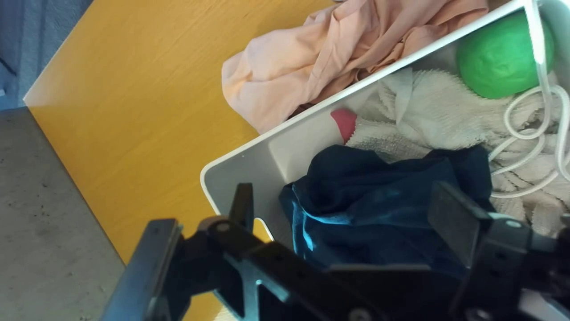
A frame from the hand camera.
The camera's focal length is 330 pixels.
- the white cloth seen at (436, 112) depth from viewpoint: 35.6 cm
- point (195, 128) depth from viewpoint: 56.1 cm
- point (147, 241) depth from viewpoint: 10.5 cm
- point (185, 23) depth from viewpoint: 51.0 cm
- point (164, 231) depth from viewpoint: 10.9 cm
